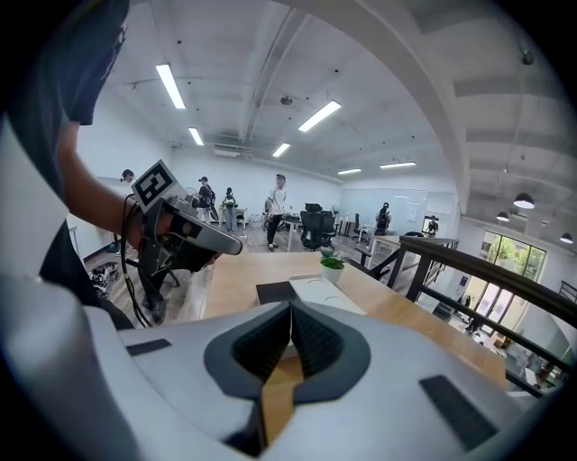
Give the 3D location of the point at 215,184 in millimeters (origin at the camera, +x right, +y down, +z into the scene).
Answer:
(-3004, -1945, 4822)

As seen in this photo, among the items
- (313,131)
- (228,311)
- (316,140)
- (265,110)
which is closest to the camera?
(228,311)

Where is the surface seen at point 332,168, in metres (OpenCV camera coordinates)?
(2.029, -3.157, 6.161)

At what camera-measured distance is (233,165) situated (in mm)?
4919

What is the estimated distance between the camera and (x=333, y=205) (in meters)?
6.46

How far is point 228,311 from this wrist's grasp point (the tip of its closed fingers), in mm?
380

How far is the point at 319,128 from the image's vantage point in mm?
3714

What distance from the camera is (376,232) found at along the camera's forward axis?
4.24 m

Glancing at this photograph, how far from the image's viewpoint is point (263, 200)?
5.51m

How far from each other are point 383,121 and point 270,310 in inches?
190.20

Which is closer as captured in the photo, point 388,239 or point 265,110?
point 388,239

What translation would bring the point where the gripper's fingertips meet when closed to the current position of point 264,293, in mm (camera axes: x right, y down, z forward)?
(-80, 147, 319)

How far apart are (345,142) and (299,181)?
247.8 centimetres

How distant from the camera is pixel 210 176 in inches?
185.44

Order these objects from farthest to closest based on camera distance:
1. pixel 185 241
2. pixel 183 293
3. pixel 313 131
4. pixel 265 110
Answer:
pixel 313 131 → pixel 265 110 → pixel 183 293 → pixel 185 241

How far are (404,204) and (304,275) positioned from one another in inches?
227.50

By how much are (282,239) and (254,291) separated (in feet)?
11.88

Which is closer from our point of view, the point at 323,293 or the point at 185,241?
the point at 185,241

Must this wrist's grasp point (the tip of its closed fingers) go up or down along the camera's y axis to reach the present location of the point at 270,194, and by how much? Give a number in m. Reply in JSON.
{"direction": "up", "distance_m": 0.962}

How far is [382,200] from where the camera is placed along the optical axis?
490.9 cm

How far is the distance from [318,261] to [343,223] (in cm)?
528.1

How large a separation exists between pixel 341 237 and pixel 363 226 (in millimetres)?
1009

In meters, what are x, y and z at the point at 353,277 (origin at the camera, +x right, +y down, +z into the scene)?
(0.345, 0.245, 0.688)

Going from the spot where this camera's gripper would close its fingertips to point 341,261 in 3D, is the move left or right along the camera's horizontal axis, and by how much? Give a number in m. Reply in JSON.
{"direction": "right", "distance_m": 0.226}

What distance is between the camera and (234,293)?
1.533 feet

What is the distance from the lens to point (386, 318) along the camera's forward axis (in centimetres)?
39.2
